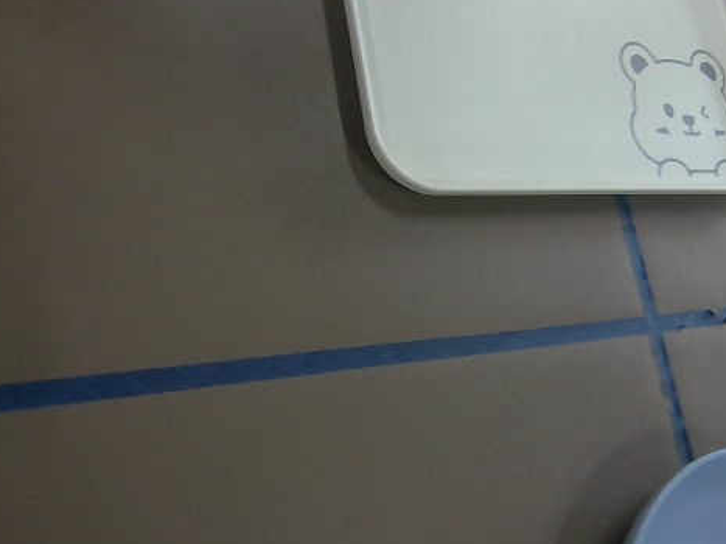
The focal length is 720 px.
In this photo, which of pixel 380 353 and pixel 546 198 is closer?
pixel 380 353

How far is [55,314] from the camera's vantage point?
279 mm

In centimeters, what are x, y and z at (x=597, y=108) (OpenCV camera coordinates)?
(13.8, -9.6, 41.9)

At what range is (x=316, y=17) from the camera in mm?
357

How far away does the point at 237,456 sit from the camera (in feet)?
0.963

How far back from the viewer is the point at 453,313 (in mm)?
349

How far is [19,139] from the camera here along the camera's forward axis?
288 mm

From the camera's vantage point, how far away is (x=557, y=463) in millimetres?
353

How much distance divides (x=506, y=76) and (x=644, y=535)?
9.61 inches

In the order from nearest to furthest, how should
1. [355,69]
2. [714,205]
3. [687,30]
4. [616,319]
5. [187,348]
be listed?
[187,348] < [355,69] < [616,319] < [714,205] < [687,30]

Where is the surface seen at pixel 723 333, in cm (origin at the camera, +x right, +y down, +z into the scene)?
(21.1, 3.6, 41.9)

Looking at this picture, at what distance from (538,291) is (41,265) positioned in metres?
0.234

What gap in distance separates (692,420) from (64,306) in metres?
0.324

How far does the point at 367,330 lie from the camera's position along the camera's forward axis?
0.329 m

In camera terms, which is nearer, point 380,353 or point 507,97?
point 380,353

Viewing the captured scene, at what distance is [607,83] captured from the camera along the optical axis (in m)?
0.427

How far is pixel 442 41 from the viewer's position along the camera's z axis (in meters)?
0.384

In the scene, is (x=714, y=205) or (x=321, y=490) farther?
(x=714, y=205)

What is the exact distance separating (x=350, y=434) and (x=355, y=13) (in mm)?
203

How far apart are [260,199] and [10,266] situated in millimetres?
104

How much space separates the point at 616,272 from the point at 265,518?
0.229 meters

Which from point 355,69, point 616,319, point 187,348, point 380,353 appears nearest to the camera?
point 187,348

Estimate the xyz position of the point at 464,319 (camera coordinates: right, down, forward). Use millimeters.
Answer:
(49, 23, 351)
